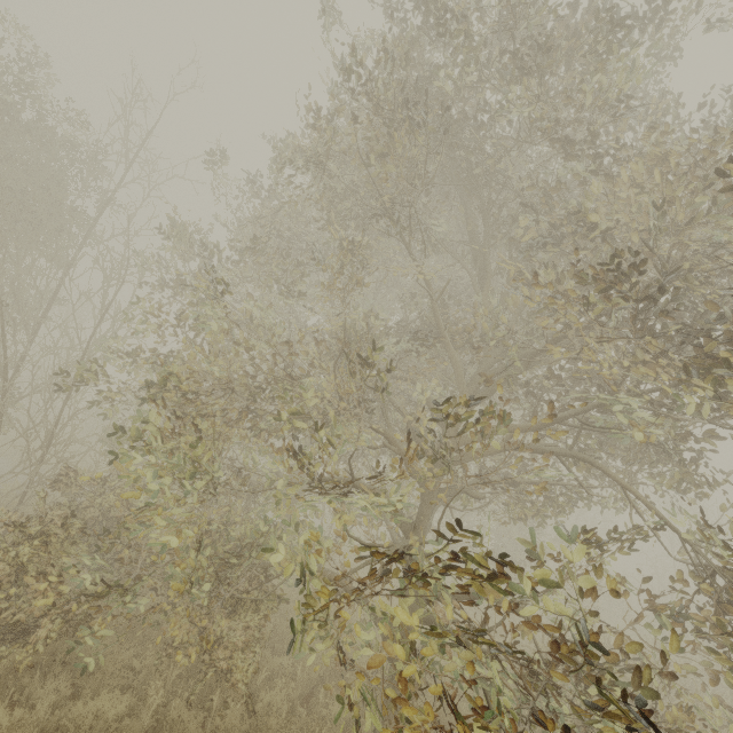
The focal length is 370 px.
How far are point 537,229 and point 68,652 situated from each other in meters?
10.6

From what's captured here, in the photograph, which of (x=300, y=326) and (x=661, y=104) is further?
(x=300, y=326)

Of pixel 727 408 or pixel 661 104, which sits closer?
pixel 727 408

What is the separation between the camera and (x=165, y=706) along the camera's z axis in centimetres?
629

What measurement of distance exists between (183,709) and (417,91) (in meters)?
9.96

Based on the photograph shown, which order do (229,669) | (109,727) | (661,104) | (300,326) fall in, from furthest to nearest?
1. (300,326)
2. (229,669)
3. (661,104)
4. (109,727)

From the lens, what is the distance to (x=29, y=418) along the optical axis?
352 inches

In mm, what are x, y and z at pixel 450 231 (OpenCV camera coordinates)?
(2099, -3356, 9141)

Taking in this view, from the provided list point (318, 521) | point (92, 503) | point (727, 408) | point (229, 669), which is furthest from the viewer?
point (318, 521)

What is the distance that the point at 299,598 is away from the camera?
10984 mm

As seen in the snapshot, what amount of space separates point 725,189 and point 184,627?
8.36m

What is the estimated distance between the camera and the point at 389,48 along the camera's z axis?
714 cm

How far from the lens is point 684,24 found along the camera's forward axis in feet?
18.8

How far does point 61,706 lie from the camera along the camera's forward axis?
5676mm

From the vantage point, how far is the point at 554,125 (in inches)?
225

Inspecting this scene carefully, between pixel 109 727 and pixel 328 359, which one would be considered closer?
pixel 109 727

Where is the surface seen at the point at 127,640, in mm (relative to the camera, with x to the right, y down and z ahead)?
(-4607, 5292, 7070)

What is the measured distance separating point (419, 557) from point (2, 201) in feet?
36.8

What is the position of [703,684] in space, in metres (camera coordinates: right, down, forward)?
(3.54, 3.34, 3.85)

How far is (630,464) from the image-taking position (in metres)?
6.87

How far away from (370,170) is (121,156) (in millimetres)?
9079

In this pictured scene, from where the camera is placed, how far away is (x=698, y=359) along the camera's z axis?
399cm

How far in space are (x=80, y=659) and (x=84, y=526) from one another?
2210 millimetres
